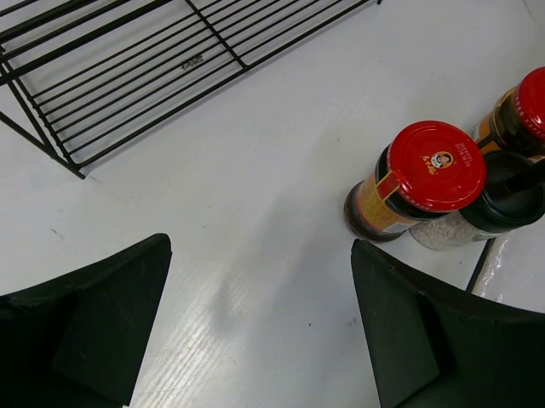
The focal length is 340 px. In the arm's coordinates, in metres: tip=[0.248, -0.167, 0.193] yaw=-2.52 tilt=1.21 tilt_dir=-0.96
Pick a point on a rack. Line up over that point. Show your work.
Rack: at (95, 71)
Where the gripper would land: (259, 284)
Offset right in the image ≈ -0.194 m
Offset up in the image ≈ 0.235 m
Image right, in the arm's axes = (cos(yaw), sin(yaw)) = (cos(-2.52), sin(-2.52)) = (-0.813, -0.582)
Image up, in the arm's axes = (-sin(yaw), cos(yaw)) = (0.582, -0.813)
Move = offset right × image right + offset up × image up = -0.194 × (-0.813, -0.582) + 0.235 × (0.582, -0.813) = (0.294, -0.078) m
Target = tip + move = (0.248, -0.167) + (0.294, -0.078) = (0.542, -0.245) m
Distance to move = √(0.294² + (-0.078)²) = 0.304 m
Lined up before the move (within 0.02 m)? 0.304 ≥ 0.02, so no
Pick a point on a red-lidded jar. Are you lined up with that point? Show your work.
Red-lidded jar: at (428, 174)
Where the gripper would land: (259, 284)
Offset right in the image ≈ 0.110 m
Offset up in the image ≈ 0.059 m
Image right, in the arm's axes = (cos(yaw), sin(yaw)) = (cos(-2.52), sin(-2.52)) = (-0.813, -0.582)
Image up, in the arm's axes = (-sin(yaw), cos(yaw)) = (0.582, -0.813)
Move = offset right × image right + offset up × image up = 0.110 × (-0.813, -0.582) + 0.059 × (0.582, -0.813) = (-0.055, -0.112) m
Target = tip + move = (0.248, -0.167) + (-0.055, -0.112) = (0.193, -0.279) m
Distance to move = √((-0.055)² + (-0.112)²) = 0.125 m
Lined up (within 0.02 m)? 0.125 ≥ 0.02, so no
